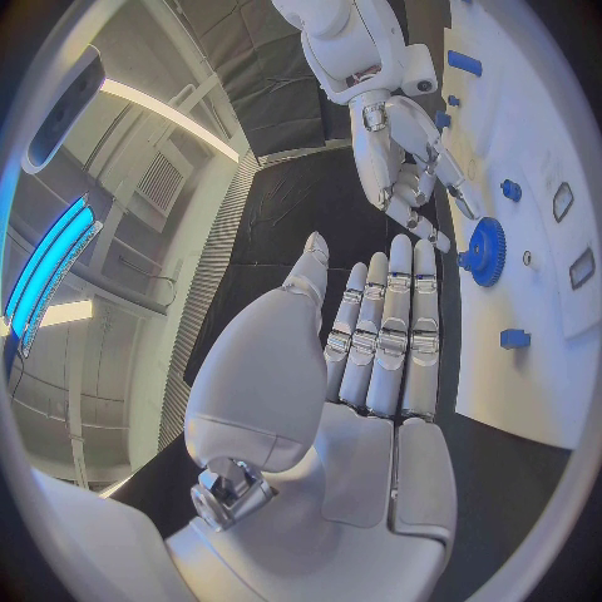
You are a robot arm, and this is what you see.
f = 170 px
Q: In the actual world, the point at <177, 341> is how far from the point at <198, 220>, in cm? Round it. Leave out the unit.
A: 106
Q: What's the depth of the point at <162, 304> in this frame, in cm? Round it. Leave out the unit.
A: 152
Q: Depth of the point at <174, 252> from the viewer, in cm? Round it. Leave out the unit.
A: 161
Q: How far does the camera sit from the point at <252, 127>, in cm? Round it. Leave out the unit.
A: 100
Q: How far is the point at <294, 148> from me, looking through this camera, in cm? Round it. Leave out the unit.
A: 113
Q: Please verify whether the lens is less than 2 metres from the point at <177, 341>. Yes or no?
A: yes
